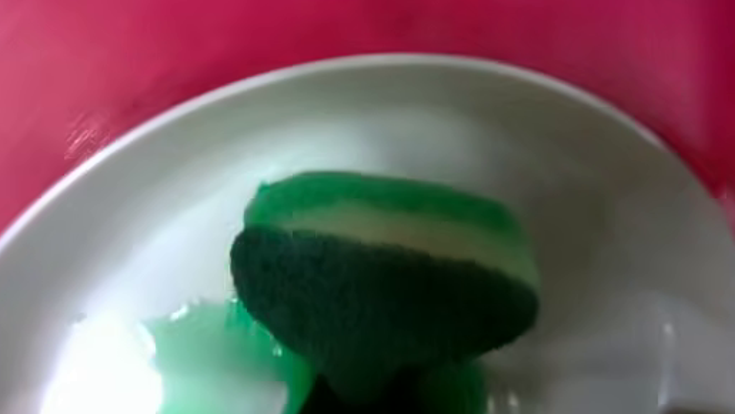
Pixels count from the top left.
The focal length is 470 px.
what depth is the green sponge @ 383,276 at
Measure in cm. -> 8.4 centimetres.
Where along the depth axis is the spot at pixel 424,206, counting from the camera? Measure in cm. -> 9.6 centimetres.
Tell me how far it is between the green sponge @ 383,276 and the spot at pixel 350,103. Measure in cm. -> 3.4 centimetres.
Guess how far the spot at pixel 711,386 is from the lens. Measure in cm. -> 12.2 centimetres.
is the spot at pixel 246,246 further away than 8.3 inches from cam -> No.
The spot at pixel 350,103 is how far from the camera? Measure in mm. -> 92 millimetres.
